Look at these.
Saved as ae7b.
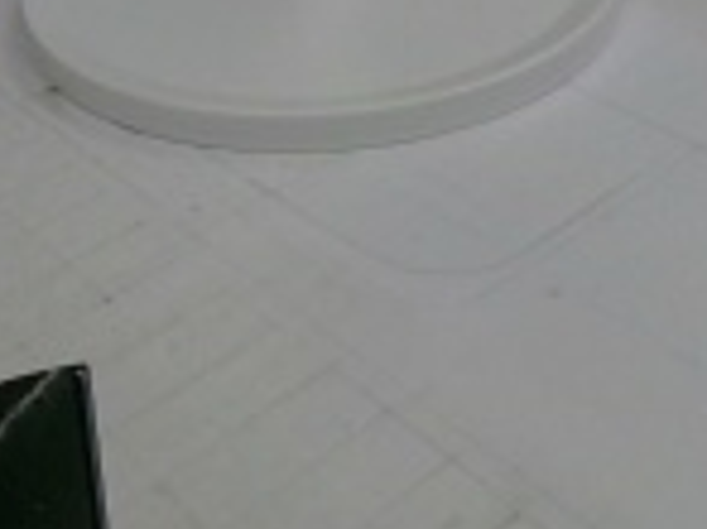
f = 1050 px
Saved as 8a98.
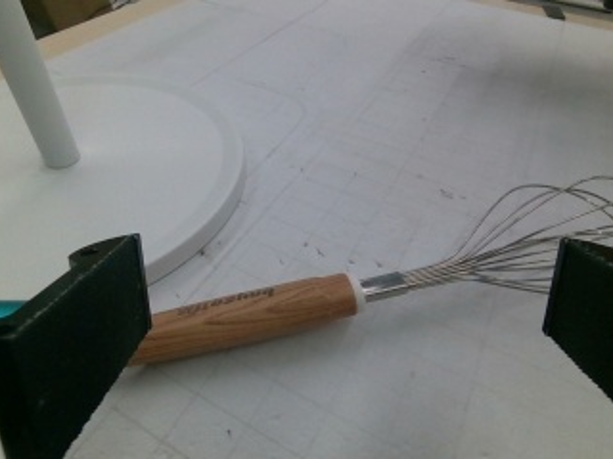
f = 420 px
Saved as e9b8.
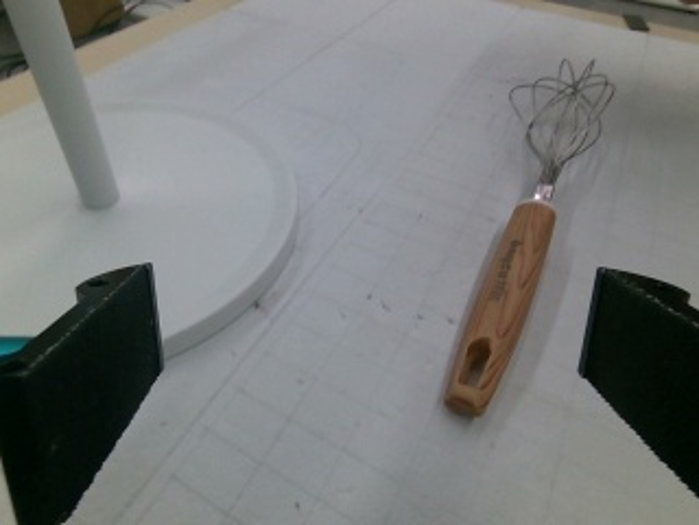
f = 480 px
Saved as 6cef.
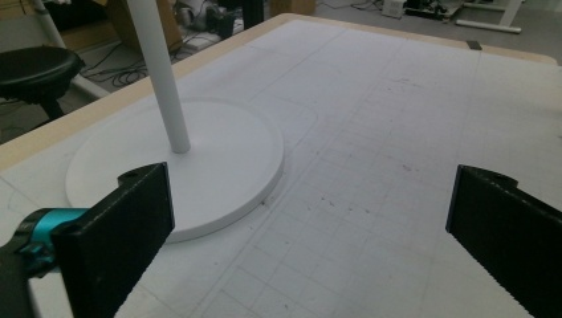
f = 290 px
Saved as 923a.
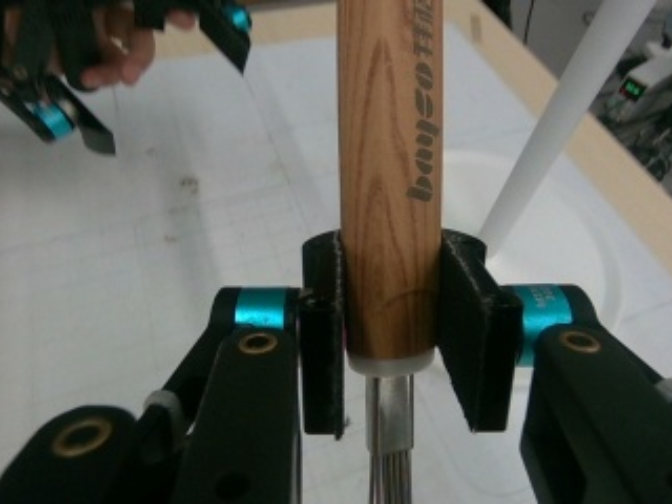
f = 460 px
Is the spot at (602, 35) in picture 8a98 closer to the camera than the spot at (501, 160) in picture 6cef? No.
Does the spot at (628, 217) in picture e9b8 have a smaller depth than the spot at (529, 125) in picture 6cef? Yes.
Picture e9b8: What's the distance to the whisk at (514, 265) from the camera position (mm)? 220 millimetres.
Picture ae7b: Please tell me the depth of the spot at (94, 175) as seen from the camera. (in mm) 306 millimetres.
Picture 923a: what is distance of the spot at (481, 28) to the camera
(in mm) 562 millimetres.
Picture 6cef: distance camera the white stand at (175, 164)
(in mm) 275 millimetres.
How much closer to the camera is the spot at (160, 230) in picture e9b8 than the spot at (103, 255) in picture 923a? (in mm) 97 millimetres.
